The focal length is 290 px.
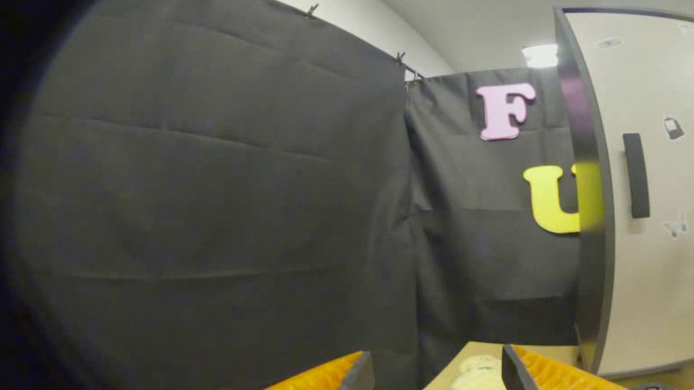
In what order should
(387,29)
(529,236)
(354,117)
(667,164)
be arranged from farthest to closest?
(387,29), (354,117), (529,236), (667,164)

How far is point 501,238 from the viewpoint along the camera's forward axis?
0.94 metres

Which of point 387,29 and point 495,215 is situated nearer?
point 495,215

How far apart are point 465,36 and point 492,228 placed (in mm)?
2849

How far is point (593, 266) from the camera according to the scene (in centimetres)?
39.1

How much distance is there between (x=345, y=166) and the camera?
3.594 ft

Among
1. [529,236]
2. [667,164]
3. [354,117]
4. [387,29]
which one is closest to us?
[667,164]

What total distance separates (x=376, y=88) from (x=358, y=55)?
8.54 inches

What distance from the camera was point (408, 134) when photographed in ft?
4.50

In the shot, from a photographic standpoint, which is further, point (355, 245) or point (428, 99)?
point (428, 99)

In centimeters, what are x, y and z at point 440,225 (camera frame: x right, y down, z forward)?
(36.9, 13.7, 108.7)

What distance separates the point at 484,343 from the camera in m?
0.82

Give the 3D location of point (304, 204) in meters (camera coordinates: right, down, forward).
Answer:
(-0.142, 0.034, 0.941)

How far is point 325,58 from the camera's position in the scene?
1109 mm

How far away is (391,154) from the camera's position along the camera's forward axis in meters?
1.27

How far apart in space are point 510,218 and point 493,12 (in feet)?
8.64

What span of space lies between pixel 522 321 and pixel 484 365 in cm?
47.7

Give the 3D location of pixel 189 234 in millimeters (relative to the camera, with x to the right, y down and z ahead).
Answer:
(-428, 111, 675)

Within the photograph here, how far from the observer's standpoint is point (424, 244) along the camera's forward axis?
1108 mm

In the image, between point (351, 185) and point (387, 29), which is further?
point (387, 29)

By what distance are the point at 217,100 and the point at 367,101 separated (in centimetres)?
69.7

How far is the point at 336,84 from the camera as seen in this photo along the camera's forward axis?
1.13 m

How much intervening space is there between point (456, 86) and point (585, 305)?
1.32 metres
